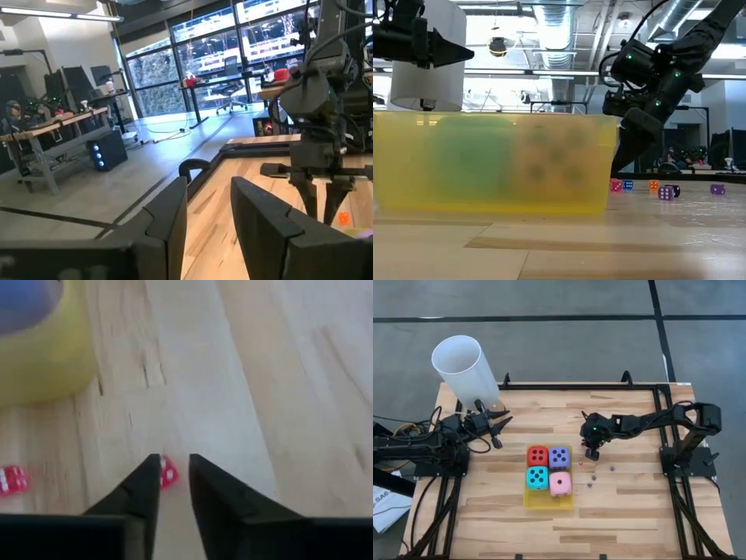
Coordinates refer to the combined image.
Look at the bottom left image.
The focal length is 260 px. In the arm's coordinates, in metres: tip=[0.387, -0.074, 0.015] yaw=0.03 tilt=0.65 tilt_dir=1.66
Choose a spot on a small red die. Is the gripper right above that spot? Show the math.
Small red die: at (166, 472)
Spot straight below the gripper: (173, 468)
Offset right in the image ≈ -0.003 m
Offset up in the image ≈ -0.003 m
Image right, in the arm's axes = (cos(yaw), sin(yaw)) = (cos(0.03), sin(0.03)) = (1.000, 0.030)
Image up, in the arm's axes = (-sin(yaw), cos(yaw)) = (-0.030, 1.000)
Move = offset right × image right + offset up × image up = -0.003 × (1.000, 0.030) + (-0.003) × (-0.030, 1.000) = (-0.003, -0.003) m
Target = tip + move = (0.387, -0.074) + (-0.003, -0.003) = (0.384, -0.077) m
Length of the move = √((-0.003)² + (-0.003)²) = 0.004 m
Lined up (within 0.02 m)? 0.004 < 0.02, so yes
